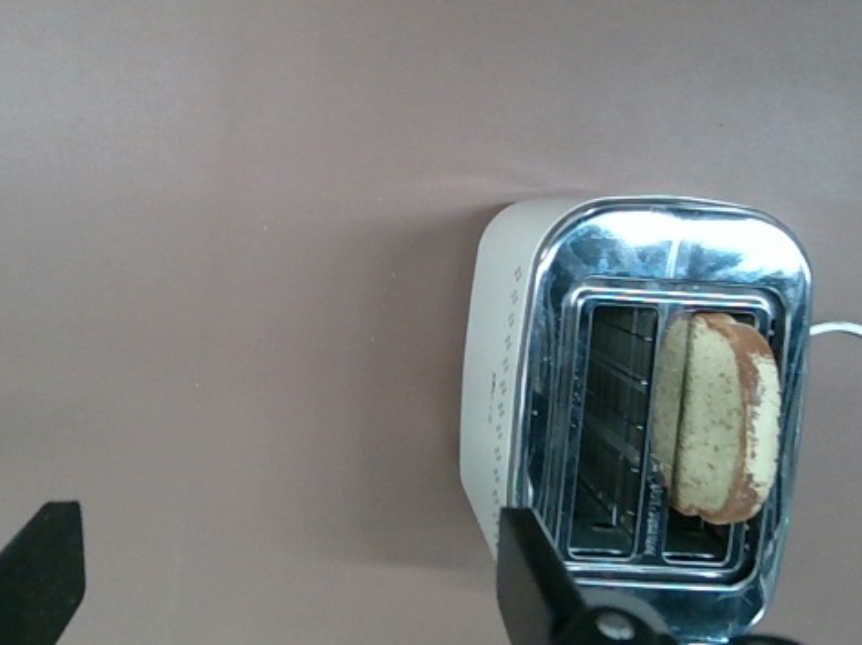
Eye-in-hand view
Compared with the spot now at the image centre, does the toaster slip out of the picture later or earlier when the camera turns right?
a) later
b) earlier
a)

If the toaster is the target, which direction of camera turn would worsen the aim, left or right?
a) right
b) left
b)

